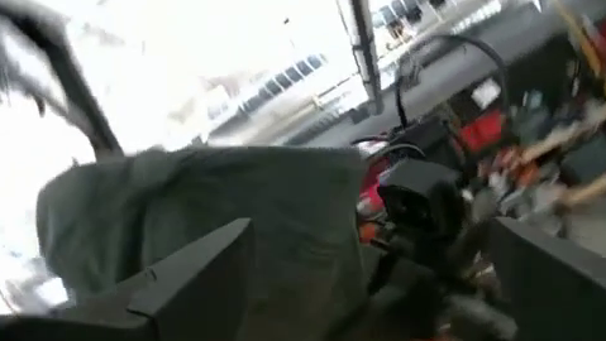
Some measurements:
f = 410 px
Tell me the distance from the camera to the hat at (189,225).
Approximately 16.5 centimetres.
Which one is less deep in the scene, the spot at (486,85) or the spot at (423,139)?
The spot at (423,139).
what is distance of the spot at (538,86) to the camera
Approximately 470.9 centimetres.
camera distance: the spot at (581,166) less than the spot at (397,166)?
No.
Which of the spot at (304,174) and the spot at (91,89) is at the front, depth-wise?
The spot at (304,174).
Next, the distance between the hat at (189,225) and the spot at (486,85).
Approximately 542.6 centimetres.
